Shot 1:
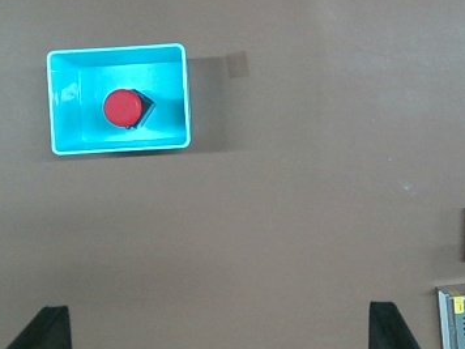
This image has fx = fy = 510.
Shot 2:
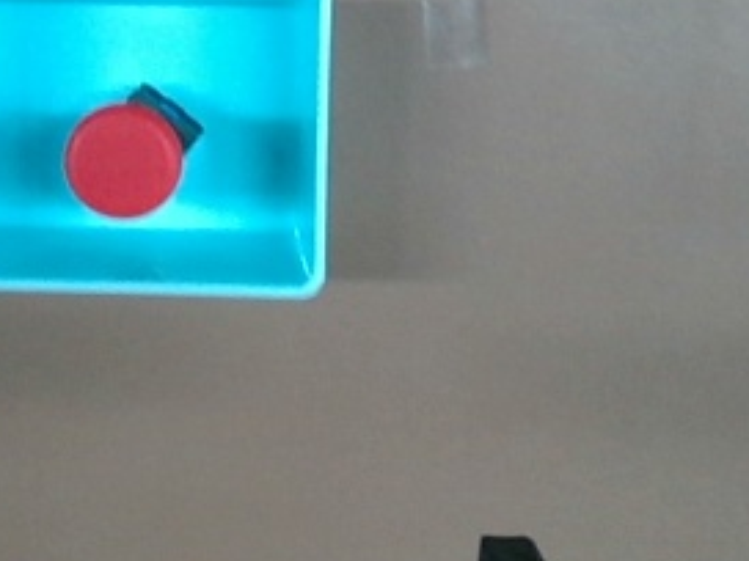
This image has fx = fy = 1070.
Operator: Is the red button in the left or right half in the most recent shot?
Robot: Left.
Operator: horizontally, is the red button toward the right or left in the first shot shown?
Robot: Left.
